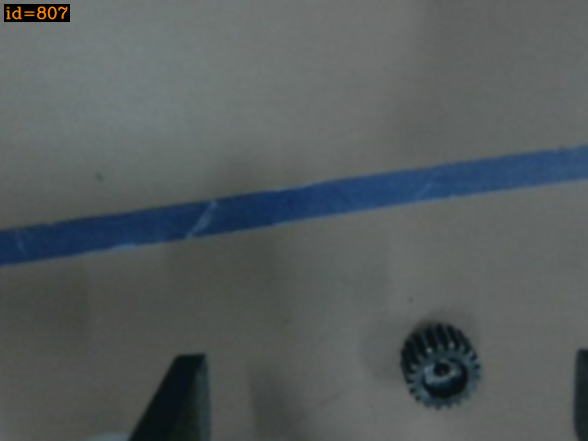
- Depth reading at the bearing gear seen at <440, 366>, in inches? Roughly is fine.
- 7 inches.
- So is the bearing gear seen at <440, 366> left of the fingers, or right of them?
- Right.
